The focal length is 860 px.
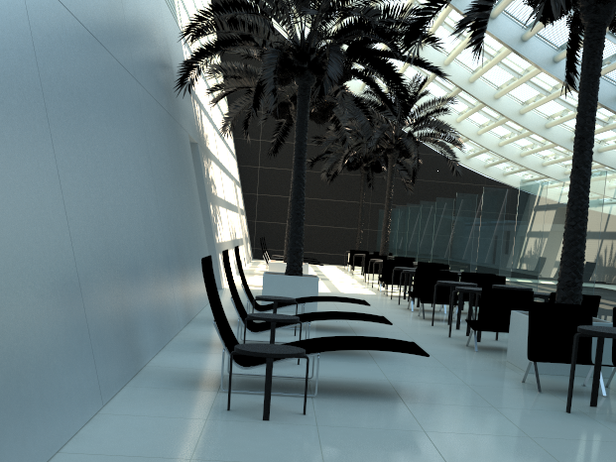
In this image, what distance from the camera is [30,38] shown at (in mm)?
6484

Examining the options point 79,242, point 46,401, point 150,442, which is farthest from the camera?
point 79,242

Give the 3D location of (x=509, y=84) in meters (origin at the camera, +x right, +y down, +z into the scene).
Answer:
(6.08, -4.36, 26.64)

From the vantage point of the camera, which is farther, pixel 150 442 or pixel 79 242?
pixel 79 242

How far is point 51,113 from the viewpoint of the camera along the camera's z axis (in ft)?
21.9

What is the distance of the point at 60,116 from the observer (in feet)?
22.8

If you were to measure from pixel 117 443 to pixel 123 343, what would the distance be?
2.31 metres

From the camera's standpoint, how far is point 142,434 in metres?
5.77

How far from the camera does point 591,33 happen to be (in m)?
10.3

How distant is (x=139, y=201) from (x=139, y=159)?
31.0 inches

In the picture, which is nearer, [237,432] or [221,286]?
[237,432]

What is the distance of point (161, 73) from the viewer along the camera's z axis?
14.7 m

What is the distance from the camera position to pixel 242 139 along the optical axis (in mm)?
40563

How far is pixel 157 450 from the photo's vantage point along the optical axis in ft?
17.7

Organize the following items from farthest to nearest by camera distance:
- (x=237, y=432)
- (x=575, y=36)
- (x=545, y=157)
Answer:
1. (x=545, y=157)
2. (x=575, y=36)
3. (x=237, y=432)

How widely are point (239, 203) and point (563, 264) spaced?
26.2m

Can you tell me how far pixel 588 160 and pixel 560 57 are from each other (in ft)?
39.6

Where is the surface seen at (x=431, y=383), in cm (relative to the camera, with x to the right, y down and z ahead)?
(126, 155, 867)

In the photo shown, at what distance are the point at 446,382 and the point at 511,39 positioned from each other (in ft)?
49.5

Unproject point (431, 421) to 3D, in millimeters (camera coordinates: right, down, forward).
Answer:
(993, 1526, 6771)

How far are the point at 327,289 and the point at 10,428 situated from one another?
1792 centimetres

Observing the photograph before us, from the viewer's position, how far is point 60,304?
5.90 m

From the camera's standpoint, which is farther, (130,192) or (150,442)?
(130,192)
